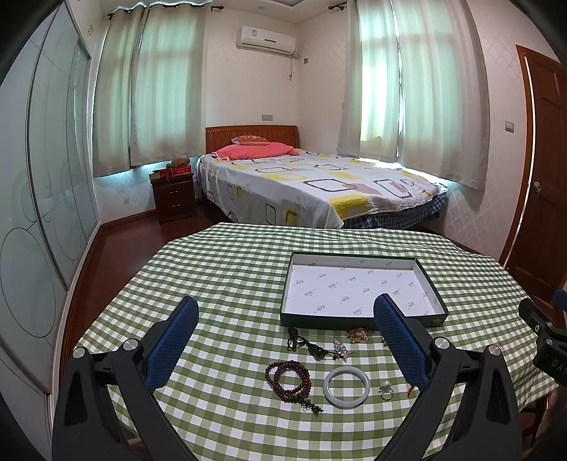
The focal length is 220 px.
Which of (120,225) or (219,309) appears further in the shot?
(120,225)

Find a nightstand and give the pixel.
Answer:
[175,197]

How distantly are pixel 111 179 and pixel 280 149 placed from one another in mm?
2013

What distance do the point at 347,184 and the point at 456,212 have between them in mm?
1249

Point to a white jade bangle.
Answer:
(346, 387)

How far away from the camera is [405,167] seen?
1743 millimetres

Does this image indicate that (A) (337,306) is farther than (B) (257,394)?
Yes

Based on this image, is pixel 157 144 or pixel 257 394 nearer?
pixel 257 394

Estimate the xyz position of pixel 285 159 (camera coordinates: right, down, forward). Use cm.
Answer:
(-1.1, -75.3, 201.8)

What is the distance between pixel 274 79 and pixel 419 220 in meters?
2.632

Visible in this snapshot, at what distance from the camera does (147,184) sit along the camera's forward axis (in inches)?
81.99

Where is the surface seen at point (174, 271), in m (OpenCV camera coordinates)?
(-0.289, 0.087, 0.504)

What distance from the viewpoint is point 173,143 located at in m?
2.043

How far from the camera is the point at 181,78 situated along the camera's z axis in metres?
1.754

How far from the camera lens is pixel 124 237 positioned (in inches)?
69.51

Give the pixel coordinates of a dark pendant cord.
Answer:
(312, 348)

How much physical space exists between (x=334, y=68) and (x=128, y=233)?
3053 mm

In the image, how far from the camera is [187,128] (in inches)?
81.22

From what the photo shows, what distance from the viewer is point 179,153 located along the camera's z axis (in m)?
2.116

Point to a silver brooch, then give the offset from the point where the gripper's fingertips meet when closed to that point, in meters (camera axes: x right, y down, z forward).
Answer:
(340,348), offset (0.089, 0.146, 0.185)

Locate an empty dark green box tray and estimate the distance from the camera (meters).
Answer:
(361,318), 0.335 meters

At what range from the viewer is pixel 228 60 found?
6.593 feet

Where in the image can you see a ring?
(385, 390)
